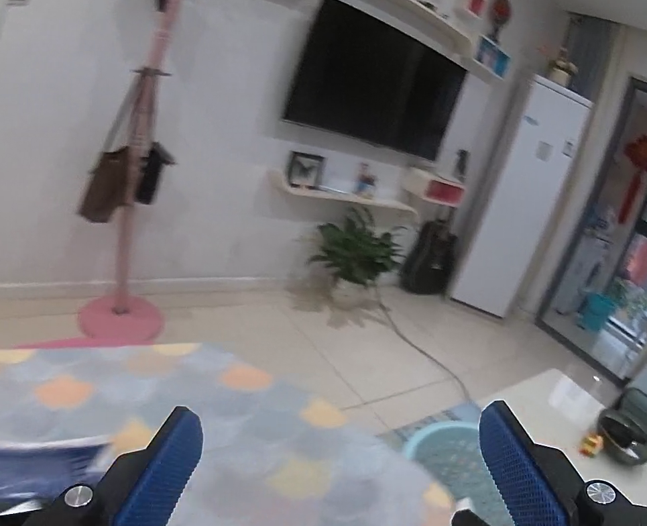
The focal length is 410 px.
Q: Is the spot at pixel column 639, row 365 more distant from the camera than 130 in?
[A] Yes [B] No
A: [B]
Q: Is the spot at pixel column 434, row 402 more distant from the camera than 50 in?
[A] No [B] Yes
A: [B]
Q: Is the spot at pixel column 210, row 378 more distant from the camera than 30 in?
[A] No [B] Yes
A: [A]
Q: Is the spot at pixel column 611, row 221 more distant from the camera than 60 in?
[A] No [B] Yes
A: [B]
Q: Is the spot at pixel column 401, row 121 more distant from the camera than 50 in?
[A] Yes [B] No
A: [A]
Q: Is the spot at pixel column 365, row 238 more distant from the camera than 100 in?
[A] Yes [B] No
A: [B]
